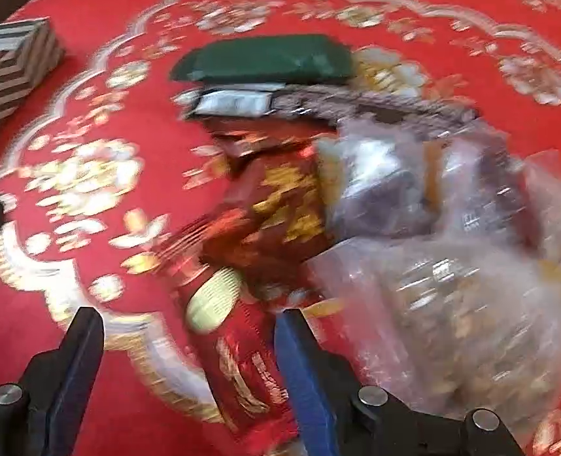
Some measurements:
The z-distance from the camera to the point at (276, 337) is 119 mm.
Measured point to point, the point at (433, 152) and the long red packet at (244, 371) are 92 mm apart.
The estimated depth of the point at (305, 300) from the camera is 142 mm.
